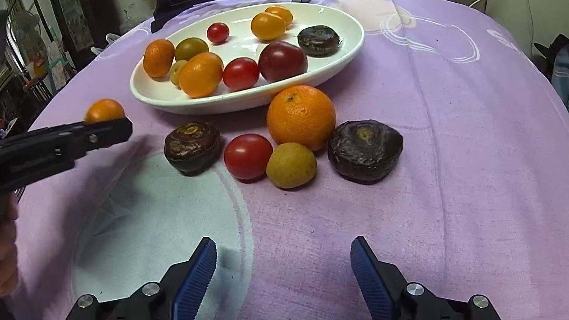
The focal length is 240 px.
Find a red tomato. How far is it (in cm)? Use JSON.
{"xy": [246, 154], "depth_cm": 14.0}
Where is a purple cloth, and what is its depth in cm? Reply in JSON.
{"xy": [488, 200], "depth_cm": 11.9}
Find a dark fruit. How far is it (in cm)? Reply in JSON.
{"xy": [363, 150], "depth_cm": 13.5}
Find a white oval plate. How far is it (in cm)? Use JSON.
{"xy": [163, 94], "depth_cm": 21.9}
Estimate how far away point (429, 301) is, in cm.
6.3
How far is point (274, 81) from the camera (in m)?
0.181
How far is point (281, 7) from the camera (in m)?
0.263
